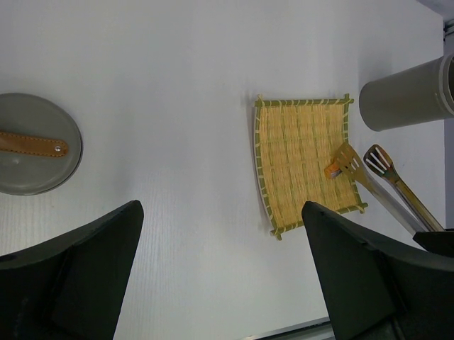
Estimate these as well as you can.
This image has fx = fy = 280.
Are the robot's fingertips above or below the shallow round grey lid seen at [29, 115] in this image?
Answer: The robot's fingertips appear below the shallow round grey lid seen at [29, 115] in the image.
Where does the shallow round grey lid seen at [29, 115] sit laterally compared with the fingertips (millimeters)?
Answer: Close to 212 mm to the left.
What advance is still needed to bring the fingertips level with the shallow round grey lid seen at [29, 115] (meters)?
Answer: 0.15 m forward.
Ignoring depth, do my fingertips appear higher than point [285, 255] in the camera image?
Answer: Yes.
